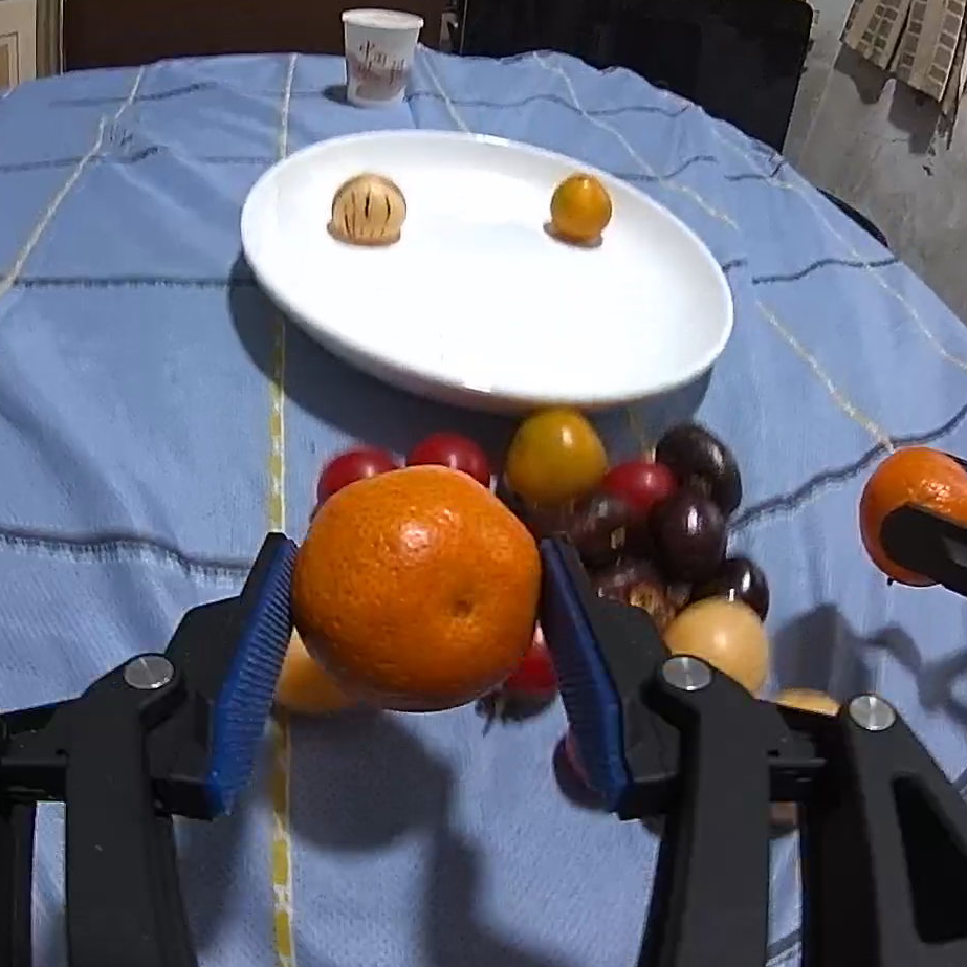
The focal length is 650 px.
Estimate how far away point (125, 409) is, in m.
0.249
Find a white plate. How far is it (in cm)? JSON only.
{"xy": [485, 313], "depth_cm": 31.7}
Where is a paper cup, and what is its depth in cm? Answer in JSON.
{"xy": [380, 39], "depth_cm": 49.9}
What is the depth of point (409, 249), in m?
0.349
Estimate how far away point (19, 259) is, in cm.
32.0
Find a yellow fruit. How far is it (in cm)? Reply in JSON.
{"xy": [555, 460], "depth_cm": 22.1}
